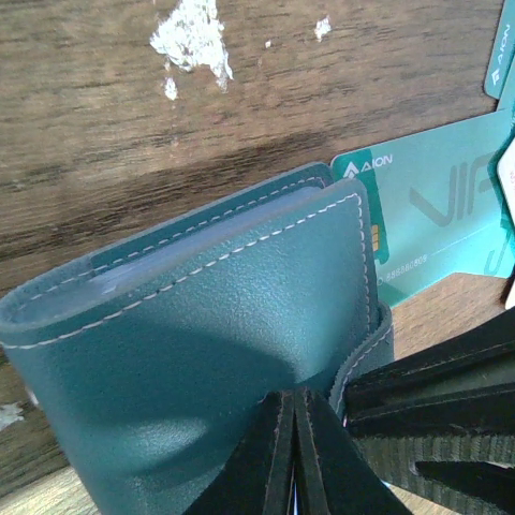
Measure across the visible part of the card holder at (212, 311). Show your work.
Actual size: about 7.3 cm
Opposite edges: (53, 428), (371, 238)
Apparent size = sqrt((371 - 53)^2 + (428 - 238)^2) = 370 px
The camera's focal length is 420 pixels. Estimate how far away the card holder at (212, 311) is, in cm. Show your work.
Depth = focal length * actual size / apparent size = 420 * 7.3 / 370 = 8.3 cm
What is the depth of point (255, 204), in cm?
9.1
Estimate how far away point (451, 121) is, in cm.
13.1
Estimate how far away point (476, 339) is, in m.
0.093
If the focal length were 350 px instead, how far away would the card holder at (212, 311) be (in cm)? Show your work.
Depth = focal length * actual size / apparent size = 350 * 7.3 / 370 = 6.9 cm
